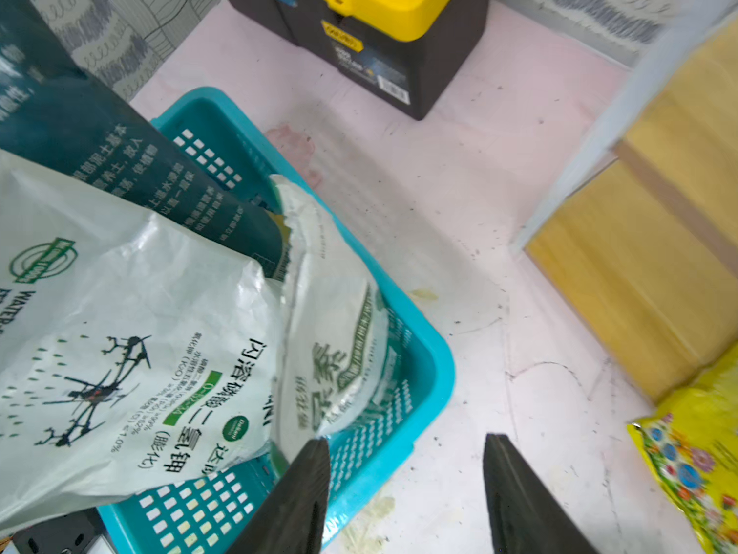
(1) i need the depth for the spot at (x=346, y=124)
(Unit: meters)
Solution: approximately 0.407m
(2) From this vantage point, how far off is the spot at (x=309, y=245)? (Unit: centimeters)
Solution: approximately 16.0cm
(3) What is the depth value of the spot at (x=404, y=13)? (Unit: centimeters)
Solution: approximately 23.5cm
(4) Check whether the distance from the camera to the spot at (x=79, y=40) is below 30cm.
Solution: no
